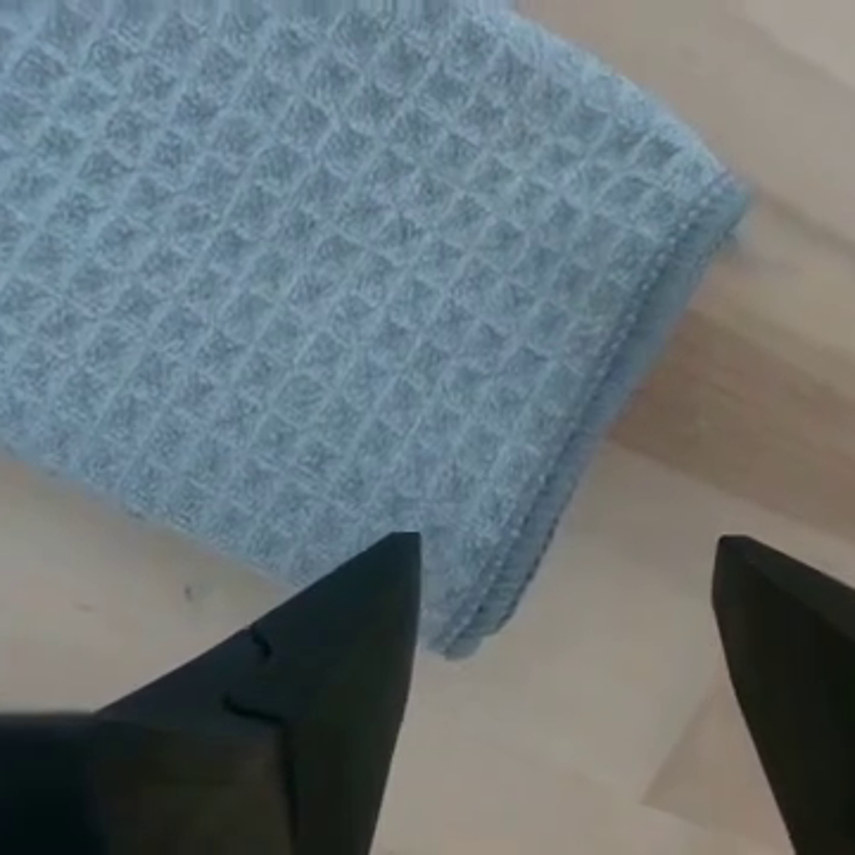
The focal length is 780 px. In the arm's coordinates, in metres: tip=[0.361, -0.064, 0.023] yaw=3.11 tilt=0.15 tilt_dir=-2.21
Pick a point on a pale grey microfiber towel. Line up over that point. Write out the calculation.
Pale grey microfiber towel: at (267, 257)
Where the gripper would land: (556, 502)
Error right in the picture ≈ -0.047 m
Error up in the picture ≈ 0.042 m
Picture right, in the arm's axes = (cos(yaw), sin(yaw)) = (cos(3.11), sin(3.11)) = (-1.000, 0.032)
Picture up, in the arm's axes = (-sin(yaw), cos(yaw)) = (-0.032, -1.000)
Move = error right × picture right + error up × picture up = -0.047 × (-1.000, 0.032) + 0.042 × (-0.032, -1.000) = (0.046, -0.044) m
New position = tip + move = (0.361, -0.064) + (0.046, -0.044) = (0.407, -0.108) m
Distance to move = √(0.046² + (-0.044)²) = 0.064 m
Lined up to begin with (within 0.02 m)? 0.064 ≥ 0.02, so no
